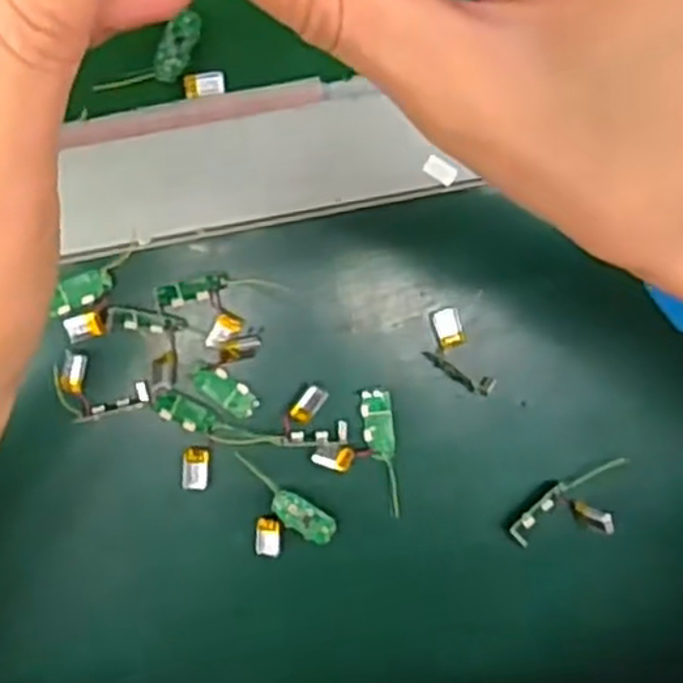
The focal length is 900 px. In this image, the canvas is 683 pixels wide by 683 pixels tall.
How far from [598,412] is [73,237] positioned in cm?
21.9

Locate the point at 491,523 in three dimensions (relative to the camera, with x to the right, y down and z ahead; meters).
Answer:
(0.060, 0.073, 0.362)

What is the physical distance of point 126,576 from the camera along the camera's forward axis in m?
0.35

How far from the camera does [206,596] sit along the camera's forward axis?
0.35 meters

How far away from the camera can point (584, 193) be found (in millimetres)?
171

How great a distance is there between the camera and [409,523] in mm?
361

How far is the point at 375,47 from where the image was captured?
16.3 centimetres

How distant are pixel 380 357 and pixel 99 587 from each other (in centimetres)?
14.4

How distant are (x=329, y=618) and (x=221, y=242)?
0.16m

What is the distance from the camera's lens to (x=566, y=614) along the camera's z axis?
0.36m

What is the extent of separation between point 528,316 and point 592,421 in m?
0.05

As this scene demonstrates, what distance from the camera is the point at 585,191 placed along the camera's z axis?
0.17 m

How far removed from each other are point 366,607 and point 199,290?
14.3 centimetres

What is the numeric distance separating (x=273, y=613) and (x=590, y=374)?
0.527ft

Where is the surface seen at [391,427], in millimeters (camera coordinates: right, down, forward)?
(20, 34, 356)

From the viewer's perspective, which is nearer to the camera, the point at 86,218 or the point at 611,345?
the point at 86,218

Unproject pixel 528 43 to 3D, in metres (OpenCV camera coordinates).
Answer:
(0.031, -0.050, 0.156)

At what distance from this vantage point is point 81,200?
13.33 inches

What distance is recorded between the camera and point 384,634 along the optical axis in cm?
35.8
